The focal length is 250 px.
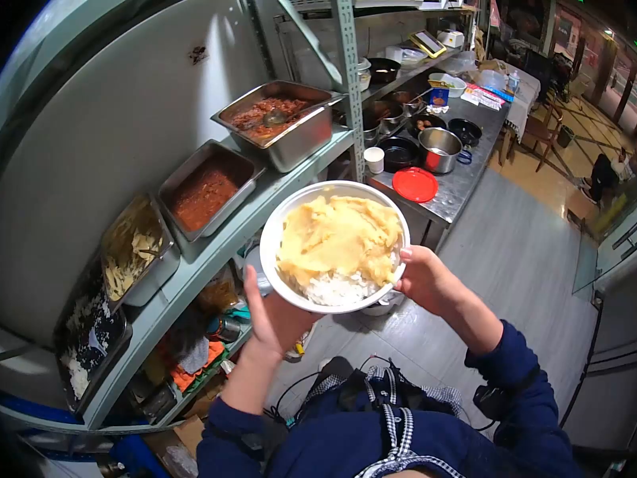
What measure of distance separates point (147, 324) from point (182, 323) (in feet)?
1.156

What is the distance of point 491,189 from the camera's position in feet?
5.439

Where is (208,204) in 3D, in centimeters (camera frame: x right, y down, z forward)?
(-30.3, -9.6, 62.2)

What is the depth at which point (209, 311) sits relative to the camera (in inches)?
33.97

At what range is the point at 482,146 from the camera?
0.925 metres

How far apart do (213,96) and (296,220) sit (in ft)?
2.104

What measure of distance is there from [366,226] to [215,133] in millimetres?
684

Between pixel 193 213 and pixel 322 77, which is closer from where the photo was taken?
pixel 193 213

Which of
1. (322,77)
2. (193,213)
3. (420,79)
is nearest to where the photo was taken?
(193,213)

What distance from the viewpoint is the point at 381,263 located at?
0.254m

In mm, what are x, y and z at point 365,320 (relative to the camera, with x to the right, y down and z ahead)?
(278, 489, 1400)

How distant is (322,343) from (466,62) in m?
2.066

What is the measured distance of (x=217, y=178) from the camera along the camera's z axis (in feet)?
2.175

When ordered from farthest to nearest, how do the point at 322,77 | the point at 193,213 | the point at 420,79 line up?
the point at 420,79 > the point at 322,77 > the point at 193,213

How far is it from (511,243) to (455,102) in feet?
3.451

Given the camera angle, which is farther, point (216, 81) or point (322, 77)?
point (322, 77)

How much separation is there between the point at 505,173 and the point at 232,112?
2.359m

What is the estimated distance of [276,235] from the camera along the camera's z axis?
0.981 ft

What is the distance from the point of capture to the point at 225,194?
2.056 feet

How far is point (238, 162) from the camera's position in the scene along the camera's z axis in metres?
0.690

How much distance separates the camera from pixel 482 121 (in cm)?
104.0

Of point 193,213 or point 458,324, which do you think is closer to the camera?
point 458,324

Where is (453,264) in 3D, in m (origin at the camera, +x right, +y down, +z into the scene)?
(0.950, 0.175, 1.539)
